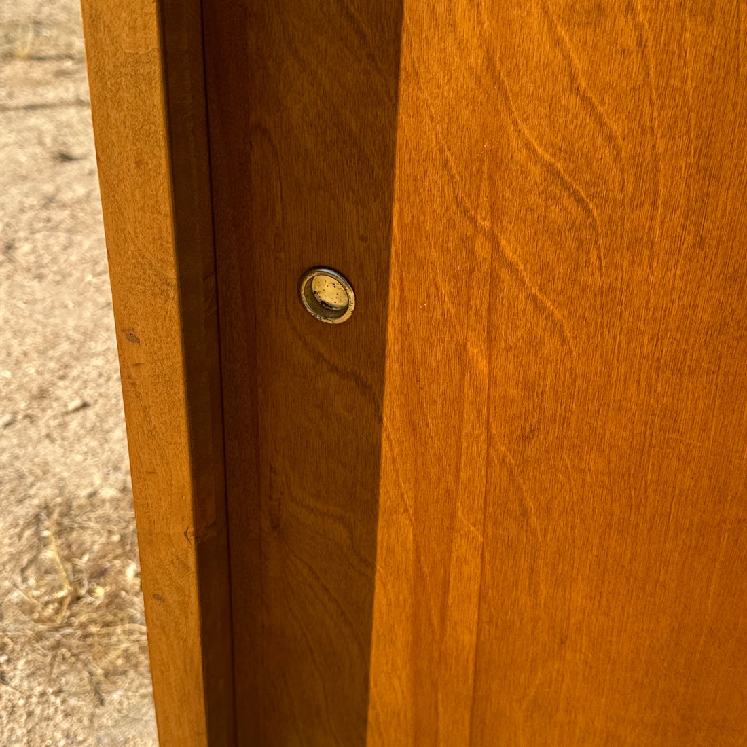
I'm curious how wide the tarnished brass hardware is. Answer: Looks like 2.2 centimetres.
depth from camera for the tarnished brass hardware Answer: It's roughly 45.5 centimetres from the lens.
